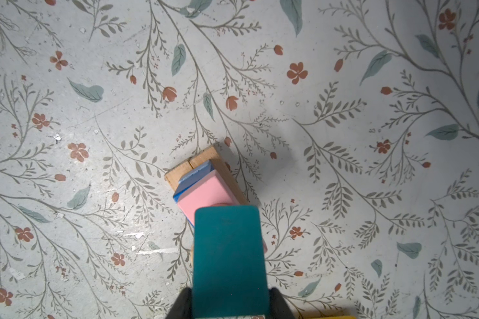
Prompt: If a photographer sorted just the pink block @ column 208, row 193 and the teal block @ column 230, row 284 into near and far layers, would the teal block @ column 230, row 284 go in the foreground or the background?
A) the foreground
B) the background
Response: A

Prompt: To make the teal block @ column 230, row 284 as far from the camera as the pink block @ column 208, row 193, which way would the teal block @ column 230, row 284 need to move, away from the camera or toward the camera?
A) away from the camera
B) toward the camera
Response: A

